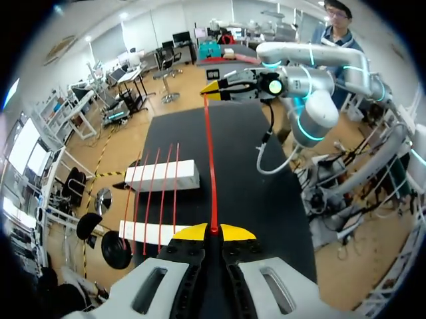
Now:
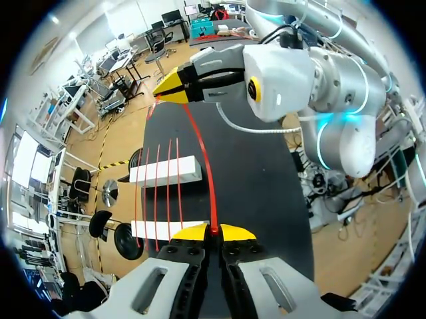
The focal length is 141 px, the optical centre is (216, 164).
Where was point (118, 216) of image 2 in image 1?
[108, 224]
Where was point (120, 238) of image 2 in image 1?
[108, 246]
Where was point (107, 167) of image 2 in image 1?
[103, 176]
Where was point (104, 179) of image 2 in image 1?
[98, 186]
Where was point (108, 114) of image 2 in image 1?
[110, 124]
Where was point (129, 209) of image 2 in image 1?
[121, 220]
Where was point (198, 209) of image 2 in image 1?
[194, 215]
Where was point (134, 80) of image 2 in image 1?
[139, 95]
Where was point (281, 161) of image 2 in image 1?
[281, 171]
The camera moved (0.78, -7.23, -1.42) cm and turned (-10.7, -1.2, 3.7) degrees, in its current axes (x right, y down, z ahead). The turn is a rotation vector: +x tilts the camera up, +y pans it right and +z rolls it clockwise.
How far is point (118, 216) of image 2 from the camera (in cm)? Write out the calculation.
Same point in image 1: (108, 224)
Lens distortion: too large to triangulate
Depth ≈ 133.9 cm
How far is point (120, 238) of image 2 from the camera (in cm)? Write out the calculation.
Same point in image 1: (108, 246)
Lens distortion: too large to triangulate
Depth ≈ 85.3 cm
